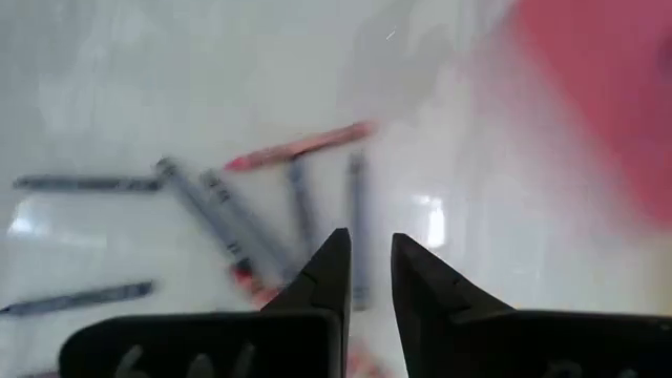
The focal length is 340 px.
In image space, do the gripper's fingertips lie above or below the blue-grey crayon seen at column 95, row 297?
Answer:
Above
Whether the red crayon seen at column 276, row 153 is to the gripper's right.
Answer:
No
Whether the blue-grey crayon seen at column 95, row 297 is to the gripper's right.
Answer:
No
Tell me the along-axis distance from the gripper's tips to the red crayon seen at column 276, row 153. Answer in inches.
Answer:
4.8 in
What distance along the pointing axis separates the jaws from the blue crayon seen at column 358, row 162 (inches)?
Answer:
4.9 in
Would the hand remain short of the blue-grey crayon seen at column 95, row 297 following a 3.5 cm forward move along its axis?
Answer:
Yes
